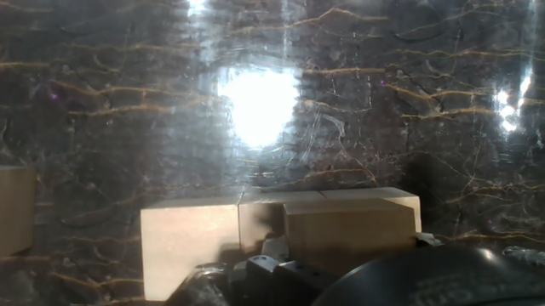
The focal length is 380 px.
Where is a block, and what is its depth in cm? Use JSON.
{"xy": [18, 177], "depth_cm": 27.5}
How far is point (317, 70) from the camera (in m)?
0.303
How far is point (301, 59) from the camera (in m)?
0.303
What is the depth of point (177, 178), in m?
0.299
